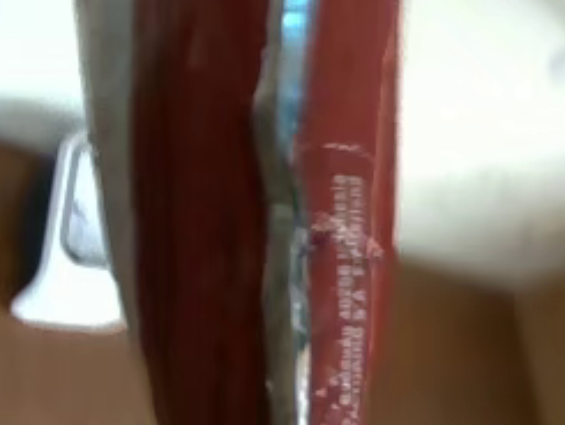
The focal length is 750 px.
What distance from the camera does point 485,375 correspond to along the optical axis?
3.318 ft

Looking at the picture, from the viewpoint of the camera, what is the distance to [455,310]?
3.332ft

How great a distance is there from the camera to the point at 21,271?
557mm

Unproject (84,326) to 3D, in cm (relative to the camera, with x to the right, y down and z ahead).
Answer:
(-15.2, 8.8, 57.8)

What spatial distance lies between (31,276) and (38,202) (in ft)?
0.20

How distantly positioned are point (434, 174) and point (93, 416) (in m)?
0.40

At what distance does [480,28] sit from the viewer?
21.29 inches

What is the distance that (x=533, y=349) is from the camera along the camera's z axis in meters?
1.15

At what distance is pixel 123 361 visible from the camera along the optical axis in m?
0.59

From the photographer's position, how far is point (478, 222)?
894 millimetres

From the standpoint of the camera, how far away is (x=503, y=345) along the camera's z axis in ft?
3.56

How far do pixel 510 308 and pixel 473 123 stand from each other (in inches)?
21.93

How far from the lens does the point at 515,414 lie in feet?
3.42

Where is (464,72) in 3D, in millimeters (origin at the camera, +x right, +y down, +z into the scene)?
(145, -110, 593)

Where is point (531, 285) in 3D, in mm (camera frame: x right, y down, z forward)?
(390, 114, 1162)
